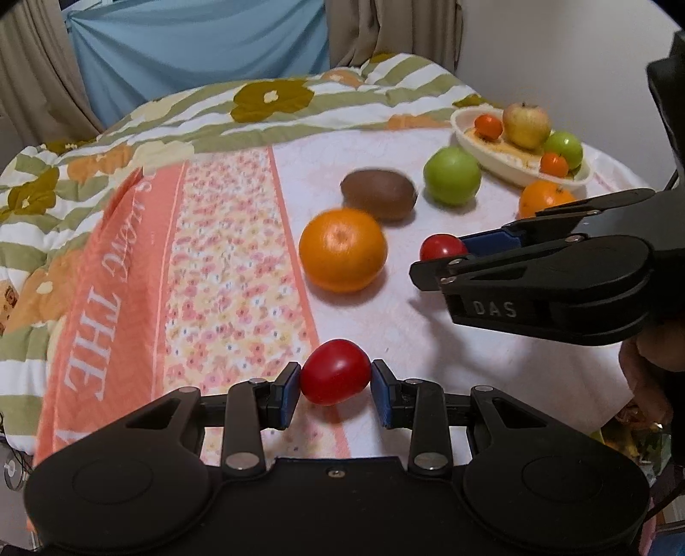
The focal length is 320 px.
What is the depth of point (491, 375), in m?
0.180
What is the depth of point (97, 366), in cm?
14.7
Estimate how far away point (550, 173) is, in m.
0.294
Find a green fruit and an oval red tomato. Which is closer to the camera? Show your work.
Green fruit: at (453, 176), depth: about 24.7 cm
Oval red tomato: at (336, 371), depth: about 13.8 cm
Depths: 13.8 < 24.7
Closer to the camera: oval red tomato
